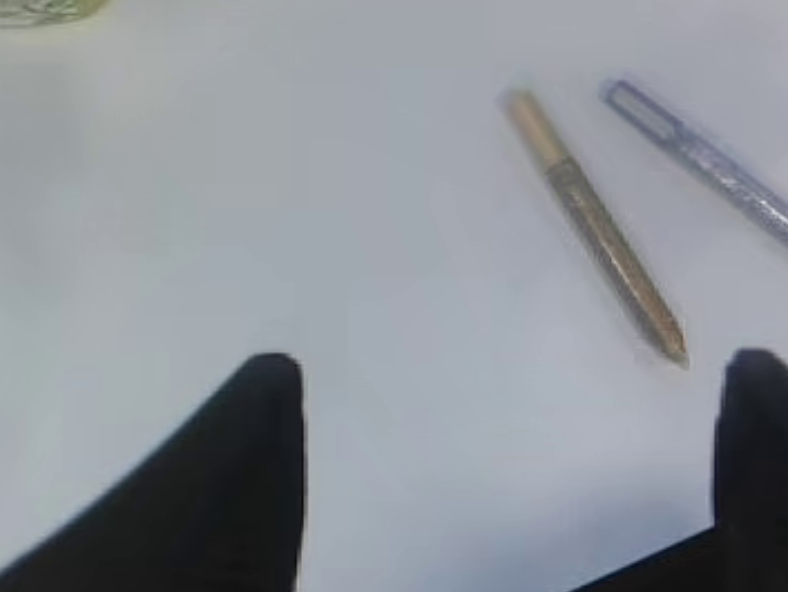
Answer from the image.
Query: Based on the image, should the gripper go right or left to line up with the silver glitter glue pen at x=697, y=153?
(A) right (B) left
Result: (A)
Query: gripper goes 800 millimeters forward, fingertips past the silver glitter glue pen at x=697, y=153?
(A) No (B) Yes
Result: (B)
